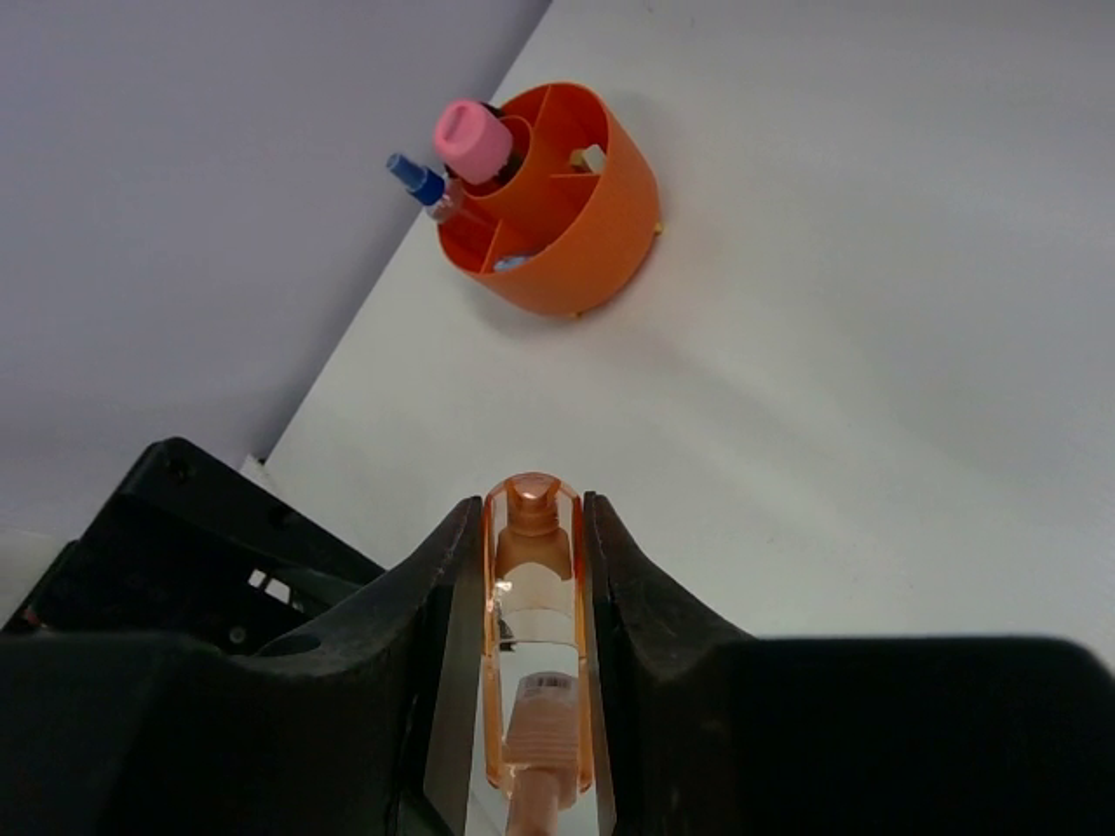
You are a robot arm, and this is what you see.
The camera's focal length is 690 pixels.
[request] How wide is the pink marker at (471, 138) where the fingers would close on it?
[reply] ~0.05 meters
